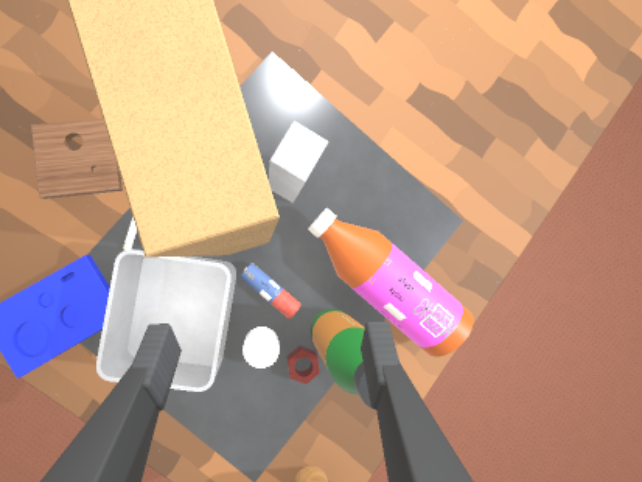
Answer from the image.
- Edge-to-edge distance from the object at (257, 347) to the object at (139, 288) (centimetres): 2.0
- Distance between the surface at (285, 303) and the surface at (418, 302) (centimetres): 13.3
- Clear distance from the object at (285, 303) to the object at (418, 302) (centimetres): 5.0
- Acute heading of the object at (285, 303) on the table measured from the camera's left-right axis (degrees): 40
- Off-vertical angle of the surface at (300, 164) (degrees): 90
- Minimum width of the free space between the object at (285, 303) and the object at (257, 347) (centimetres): 2.2
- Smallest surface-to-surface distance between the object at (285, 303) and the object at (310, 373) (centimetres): 3.5
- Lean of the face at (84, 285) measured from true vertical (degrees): 90
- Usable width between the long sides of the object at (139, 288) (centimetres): 9.6
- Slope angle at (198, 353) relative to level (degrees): 0
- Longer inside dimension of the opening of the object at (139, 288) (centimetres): 11.0
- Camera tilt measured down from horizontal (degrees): 80
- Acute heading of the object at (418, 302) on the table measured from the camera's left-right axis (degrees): 40
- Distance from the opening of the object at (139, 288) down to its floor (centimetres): 5.6
